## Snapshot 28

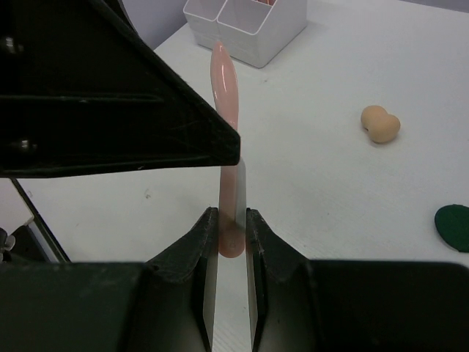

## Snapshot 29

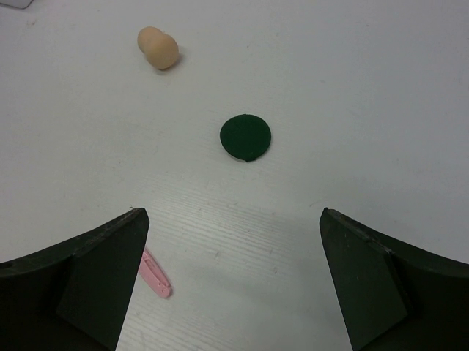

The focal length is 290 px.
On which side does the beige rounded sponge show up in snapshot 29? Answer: Left.
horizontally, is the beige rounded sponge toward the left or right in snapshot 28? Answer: Right.
